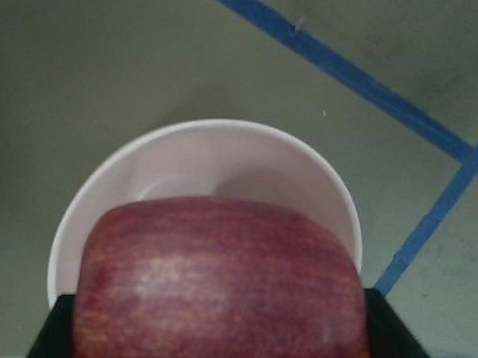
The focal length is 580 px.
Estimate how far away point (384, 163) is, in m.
0.28
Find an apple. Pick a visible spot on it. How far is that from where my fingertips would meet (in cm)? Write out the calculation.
Where the fingertips would meet: at (215, 324), depth ≈ 15.9 cm
Apple: at (219, 343), depth ≈ 11.9 cm
Ahead = object depth − fingertip depth = 11.9 − 15.9 = -4.0 cm
Right of the fingertips ≈ -0.2 cm
Down from the fingertips ≈ -0.6 cm
Straight-line distance = √(ahead² + right² + down²) = √((-4.0)² + (-0.2)² + (-0.6)²) = 4.0 cm
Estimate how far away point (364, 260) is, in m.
0.29
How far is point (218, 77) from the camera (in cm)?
25.4
